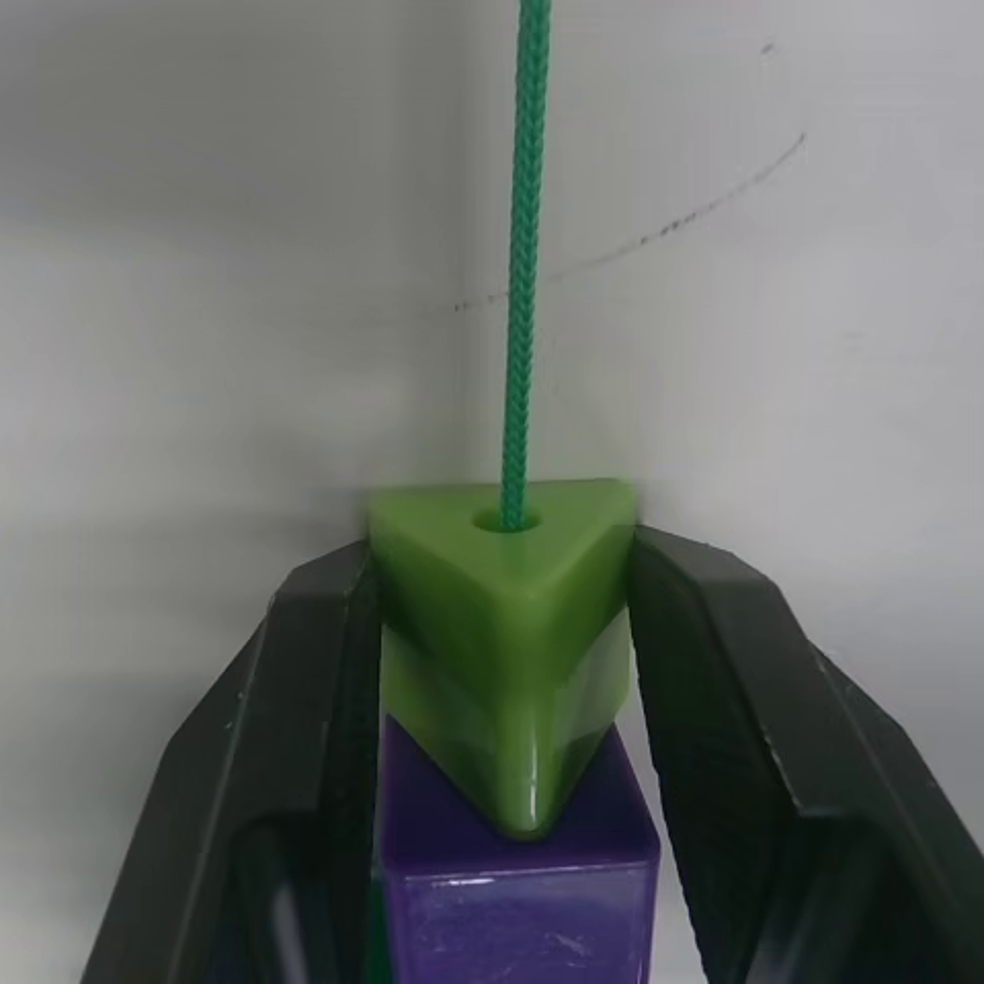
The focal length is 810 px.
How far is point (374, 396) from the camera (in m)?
0.10
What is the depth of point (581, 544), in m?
0.09
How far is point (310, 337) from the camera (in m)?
0.09
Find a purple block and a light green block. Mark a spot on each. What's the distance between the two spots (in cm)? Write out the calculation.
Purple block: pixel (482, 907), depth ≈ 8.7 cm
Light green block: pixel (505, 675), depth ≈ 8.0 cm
Offset in the image plane ≈ 2.7 cm
Depth offset = 8.7 - 8.0 = 0.7 cm
Total distance = √(offset in the image plane² + depth offset²) = √(2.7² + 0.7²) = 2.8 cm
